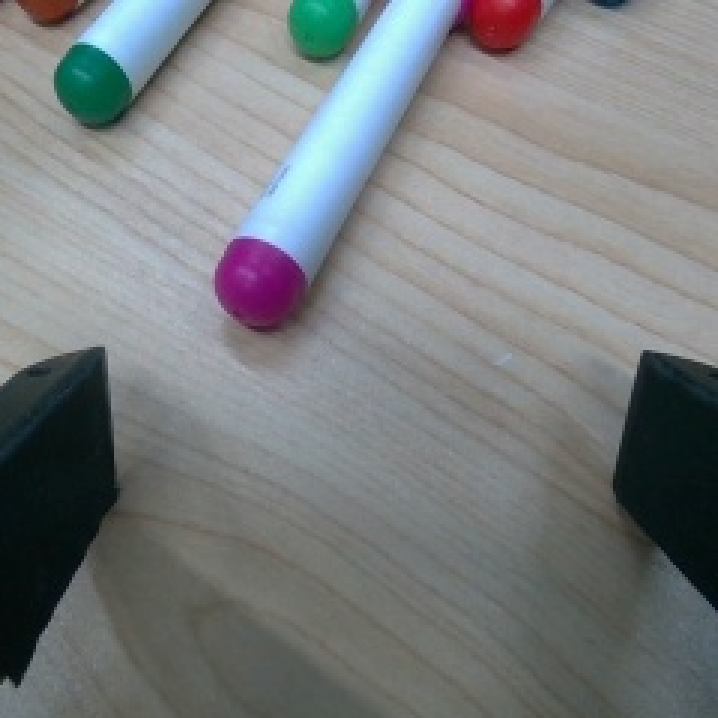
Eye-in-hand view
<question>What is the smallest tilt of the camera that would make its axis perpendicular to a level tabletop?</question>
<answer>28°</answer>
